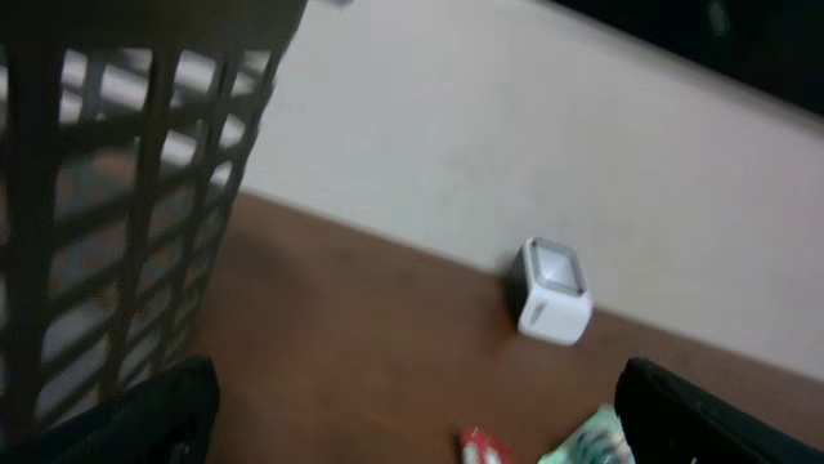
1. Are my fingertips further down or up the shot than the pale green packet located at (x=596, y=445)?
up
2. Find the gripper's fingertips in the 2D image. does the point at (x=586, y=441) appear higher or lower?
lower
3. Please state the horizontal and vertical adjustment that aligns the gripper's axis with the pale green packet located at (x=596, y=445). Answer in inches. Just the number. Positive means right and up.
6, -9
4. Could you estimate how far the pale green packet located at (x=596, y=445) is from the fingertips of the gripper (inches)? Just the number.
12
